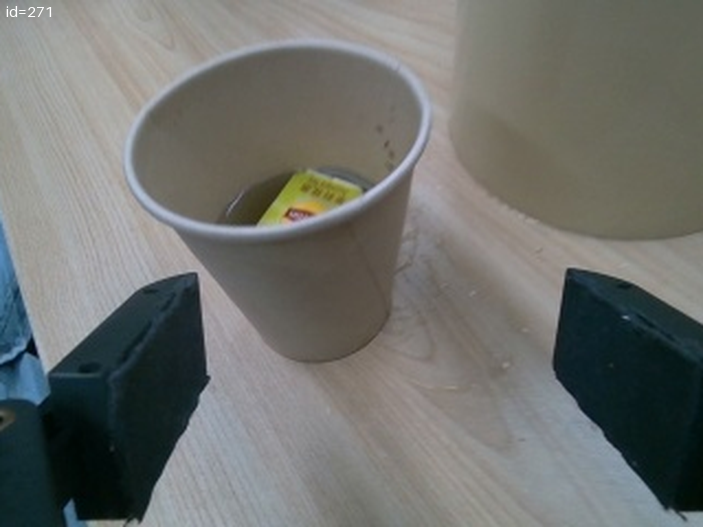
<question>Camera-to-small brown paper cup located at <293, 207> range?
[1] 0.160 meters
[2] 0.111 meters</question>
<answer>[1] 0.160 meters</answer>
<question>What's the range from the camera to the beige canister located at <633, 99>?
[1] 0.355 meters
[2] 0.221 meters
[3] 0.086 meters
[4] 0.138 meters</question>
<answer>[4] 0.138 meters</answer>
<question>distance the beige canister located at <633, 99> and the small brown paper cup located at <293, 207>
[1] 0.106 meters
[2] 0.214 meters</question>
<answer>[1] 0.106 meters</answer>
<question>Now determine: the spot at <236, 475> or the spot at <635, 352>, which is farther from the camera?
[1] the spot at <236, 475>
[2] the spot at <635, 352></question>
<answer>[1] the spot at <236, 475></answer>
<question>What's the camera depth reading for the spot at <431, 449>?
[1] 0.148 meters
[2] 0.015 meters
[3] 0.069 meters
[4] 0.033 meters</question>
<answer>[1] 0.148 meters</answer>
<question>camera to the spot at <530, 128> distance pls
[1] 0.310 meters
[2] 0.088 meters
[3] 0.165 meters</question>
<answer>[3] 0.165 meters</answer>
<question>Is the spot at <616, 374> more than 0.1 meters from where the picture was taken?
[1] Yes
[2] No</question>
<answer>[2] No</answer>
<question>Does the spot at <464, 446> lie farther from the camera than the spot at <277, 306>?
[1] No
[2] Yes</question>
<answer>[2] Yes</answer>
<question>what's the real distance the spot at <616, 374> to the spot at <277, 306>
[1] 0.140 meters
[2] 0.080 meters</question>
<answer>[2] 0.080 meters</answer>
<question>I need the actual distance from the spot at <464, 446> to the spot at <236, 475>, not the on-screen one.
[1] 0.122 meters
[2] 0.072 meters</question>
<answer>[2] 0.072 meters</answer>
